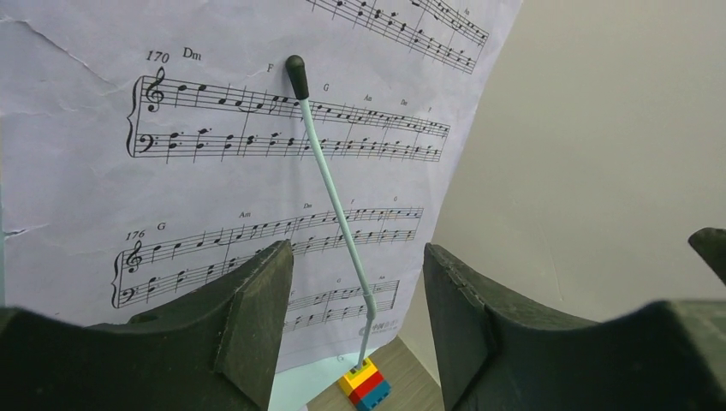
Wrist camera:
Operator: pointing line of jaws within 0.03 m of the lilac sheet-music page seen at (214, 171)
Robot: no
